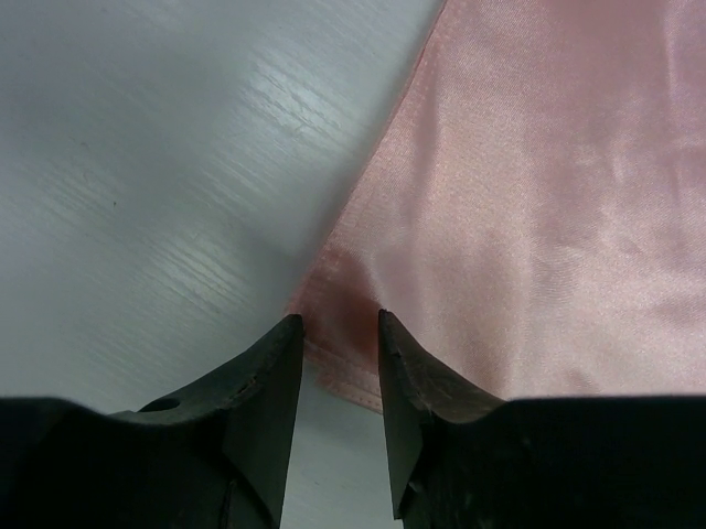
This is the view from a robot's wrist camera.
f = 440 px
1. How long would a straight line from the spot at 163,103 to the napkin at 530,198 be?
0.131 metres
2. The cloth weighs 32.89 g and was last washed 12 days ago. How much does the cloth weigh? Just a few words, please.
32.89 g
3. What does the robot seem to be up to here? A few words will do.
Grasping a cloth's corner
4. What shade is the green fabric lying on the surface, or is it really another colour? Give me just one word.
Pink
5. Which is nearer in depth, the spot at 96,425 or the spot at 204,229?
the spot at 96,425
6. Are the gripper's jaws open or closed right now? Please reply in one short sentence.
The gripper is open.
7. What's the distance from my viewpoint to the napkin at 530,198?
0.159 metres
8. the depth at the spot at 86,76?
0.137 metres
